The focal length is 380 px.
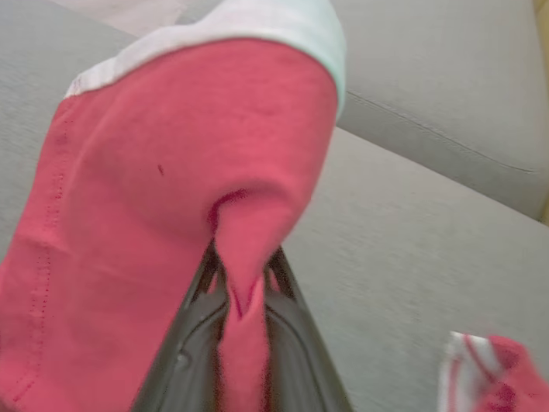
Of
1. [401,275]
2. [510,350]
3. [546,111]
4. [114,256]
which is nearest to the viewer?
[114,256]

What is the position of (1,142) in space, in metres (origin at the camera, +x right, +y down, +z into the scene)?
(-0.187, -0.044, 0.245)

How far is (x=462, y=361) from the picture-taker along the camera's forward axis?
220 mm

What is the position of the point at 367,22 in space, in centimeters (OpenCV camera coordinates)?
(13.7, -27.2, 58.1)

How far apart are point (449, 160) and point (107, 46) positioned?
41.0 cm

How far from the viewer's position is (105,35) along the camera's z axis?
384 millimetres

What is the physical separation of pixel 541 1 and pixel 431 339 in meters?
1.493

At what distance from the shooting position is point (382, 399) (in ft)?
0.651

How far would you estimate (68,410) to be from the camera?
0.130 m

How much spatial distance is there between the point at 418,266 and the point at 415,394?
0.089 metres

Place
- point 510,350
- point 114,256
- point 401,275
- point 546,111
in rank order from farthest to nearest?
point 546,111, point 401,275, point 510,350, point 114,256

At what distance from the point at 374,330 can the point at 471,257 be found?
116mm

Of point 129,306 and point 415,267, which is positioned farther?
point 415,267

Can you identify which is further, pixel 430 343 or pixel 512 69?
pixel 512 69

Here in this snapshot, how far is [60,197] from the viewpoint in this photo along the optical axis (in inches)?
5.05

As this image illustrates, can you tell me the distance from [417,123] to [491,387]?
34.4 centimetres

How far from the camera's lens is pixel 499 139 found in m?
0.500

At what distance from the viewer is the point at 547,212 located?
519mm

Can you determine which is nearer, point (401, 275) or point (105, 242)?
point (105, 242)

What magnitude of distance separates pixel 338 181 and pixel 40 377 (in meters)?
0.241

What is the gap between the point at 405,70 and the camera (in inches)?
20.59

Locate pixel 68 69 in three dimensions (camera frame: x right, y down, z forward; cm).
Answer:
(-18.2, -12.1, 32.2)

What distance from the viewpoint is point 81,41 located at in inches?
14.29
